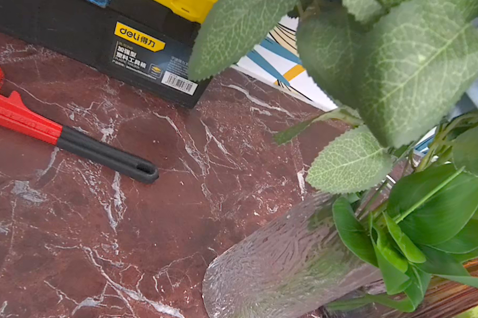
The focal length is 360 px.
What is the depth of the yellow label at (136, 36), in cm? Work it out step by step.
Actual size ≈ 5.4 cm
Edges: (116, 28), (163, 49)
Apparent size = sqrt((163 - 116)^2 + (49 - 28)^2) = 51 px
Distance from the camera = focal length * actual size / apparent size = 360 * 5.4 / 51 = 38.1 cm
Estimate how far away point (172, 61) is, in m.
0.411
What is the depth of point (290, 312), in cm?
29.1
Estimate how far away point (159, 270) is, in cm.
35.8
